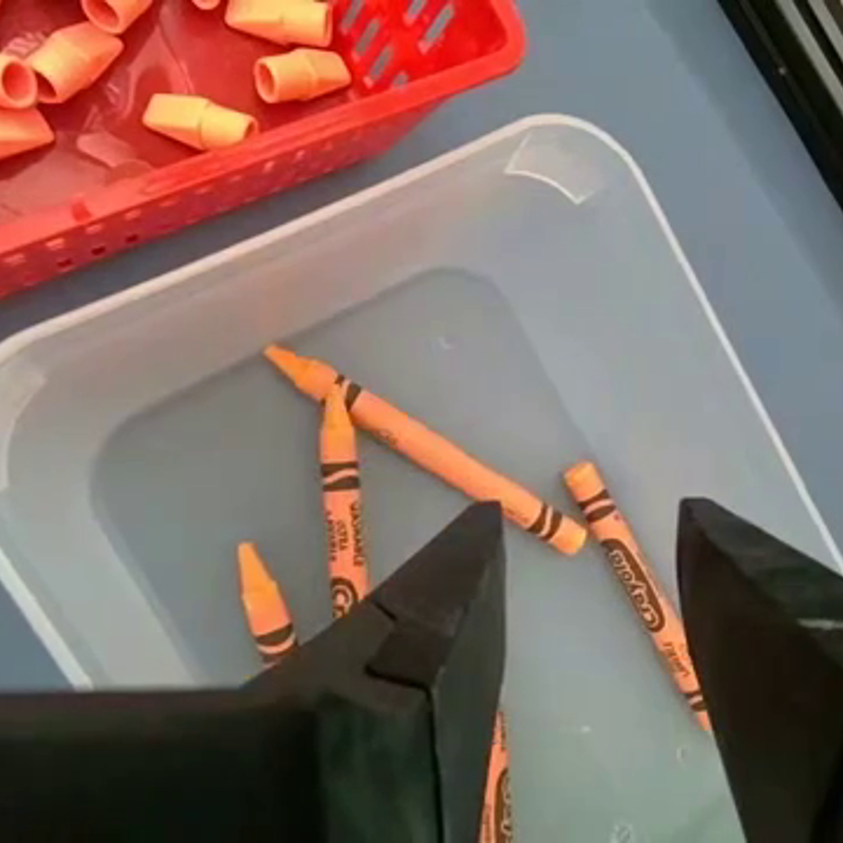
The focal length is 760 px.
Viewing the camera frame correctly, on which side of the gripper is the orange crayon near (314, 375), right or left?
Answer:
left
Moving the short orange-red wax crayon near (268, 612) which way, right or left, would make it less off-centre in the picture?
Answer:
right
